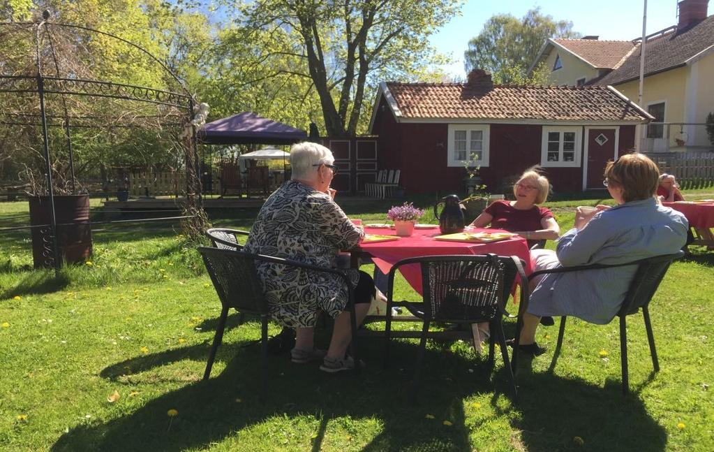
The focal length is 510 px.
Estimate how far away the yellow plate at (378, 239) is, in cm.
348.3
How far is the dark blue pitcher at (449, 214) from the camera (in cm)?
375.4
